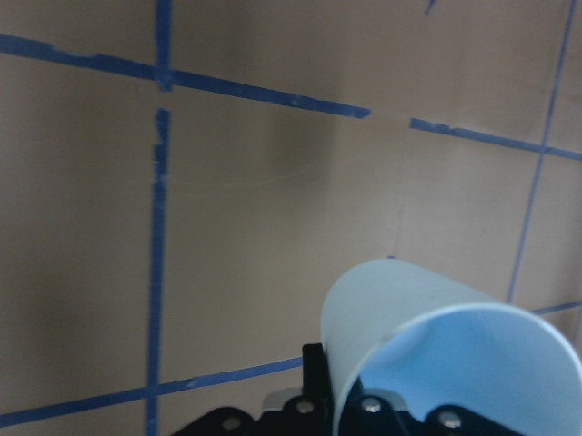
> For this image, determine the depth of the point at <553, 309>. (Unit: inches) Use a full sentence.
The camera sees the point at <553, 309> at a depth of 26.4 inches.
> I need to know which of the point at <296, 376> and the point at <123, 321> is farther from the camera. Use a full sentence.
Depth comparison of the point at <296, 376> and the point at <123, 321>: the farther is the point at <296, 376>.
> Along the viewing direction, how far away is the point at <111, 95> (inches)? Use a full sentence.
The camera sees the point at <111, 95> at a depth of 10.5 inches.
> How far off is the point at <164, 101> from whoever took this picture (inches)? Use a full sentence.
The point at <164, 101> appears at a camera distance of 11.2 inches.
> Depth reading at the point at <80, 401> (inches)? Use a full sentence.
Measured from the camera, the point at <80, 401> is 12.0 inches away.
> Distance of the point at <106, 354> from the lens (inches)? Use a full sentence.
Relative to the camera, the point at <106, 354> sits at a depth of 12.0 inches.
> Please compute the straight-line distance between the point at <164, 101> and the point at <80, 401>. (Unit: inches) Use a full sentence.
The vector from the point at <164, 101> to the point at <80, 401> has a length of 8.8 inches.
